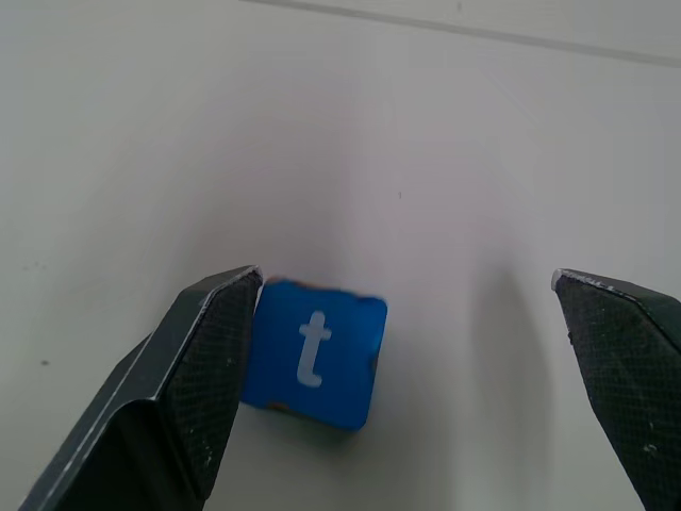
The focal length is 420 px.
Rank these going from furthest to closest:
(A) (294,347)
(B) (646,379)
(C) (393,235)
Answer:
(C) (393,235) > (A) (294,347) > (B) (646,379)

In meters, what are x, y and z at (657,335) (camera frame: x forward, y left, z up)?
(0.066, -0.051, -0.013)

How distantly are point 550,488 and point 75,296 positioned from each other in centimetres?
12.9

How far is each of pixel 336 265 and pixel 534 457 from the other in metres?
0.069

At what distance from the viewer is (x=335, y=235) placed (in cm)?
12.4

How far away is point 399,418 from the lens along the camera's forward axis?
102 millimetres

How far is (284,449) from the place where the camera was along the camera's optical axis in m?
0.097

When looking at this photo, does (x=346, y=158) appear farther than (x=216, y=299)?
Yes

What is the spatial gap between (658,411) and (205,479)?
73mm

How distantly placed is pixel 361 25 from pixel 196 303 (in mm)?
133

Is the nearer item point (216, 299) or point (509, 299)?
point (216, 299)

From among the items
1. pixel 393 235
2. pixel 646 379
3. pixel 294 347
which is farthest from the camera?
pixel 393 235

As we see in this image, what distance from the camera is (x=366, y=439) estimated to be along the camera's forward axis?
100mm

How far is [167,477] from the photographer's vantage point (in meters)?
0.062

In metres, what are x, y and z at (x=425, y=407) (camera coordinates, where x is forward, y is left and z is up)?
(0.103, -0.022, -0.038)

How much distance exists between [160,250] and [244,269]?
0.038 metres

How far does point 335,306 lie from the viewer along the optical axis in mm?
98

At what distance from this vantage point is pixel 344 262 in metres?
0.121

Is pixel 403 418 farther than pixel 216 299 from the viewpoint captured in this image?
Yes

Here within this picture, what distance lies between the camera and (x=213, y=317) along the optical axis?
0.073m

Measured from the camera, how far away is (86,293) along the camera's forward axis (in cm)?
11.1

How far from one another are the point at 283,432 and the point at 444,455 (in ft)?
0.126

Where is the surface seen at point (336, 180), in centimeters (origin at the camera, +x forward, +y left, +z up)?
(13.3, 0.0, 2.3)
